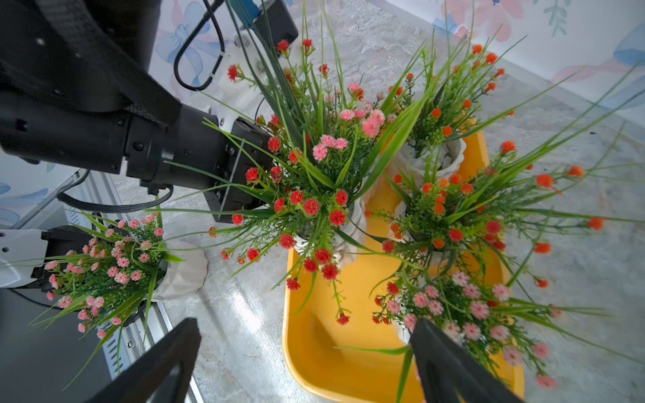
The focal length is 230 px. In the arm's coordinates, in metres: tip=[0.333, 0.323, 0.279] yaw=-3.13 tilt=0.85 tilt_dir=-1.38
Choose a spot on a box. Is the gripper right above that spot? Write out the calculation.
Box: pixel (323, 343)
Spot straight below the gripper: (345, 306)
Offset right in the picture: about -0.036 m
Offset up in the picture: about -0.046 m
Picture right, in the arm's axes = (cos(yaw), sin(yaw)) = (cos(-3.13), sin(-3.13)) = (-1.000, -0.012)
Picture up, in the arm's axes = (-sin(yaw), cos(yaw)) = (0.012, -1.000)
Move = offset right * picture right + offset up * picture up = -0.036 * (-1.000, -0.012) + (-0.046) * (0.012, -1.000) = (0.035, 0.046) m
Target = tip + move = (0.333, 0.323) + (0.035, 0.046) = (0.368, 0.369) m
Distance to move = sqrt(0.035^2 + 0.046^2) = 0.058 m
Lined up (within 0.02 m)? 0.058 >= 0.02, so no
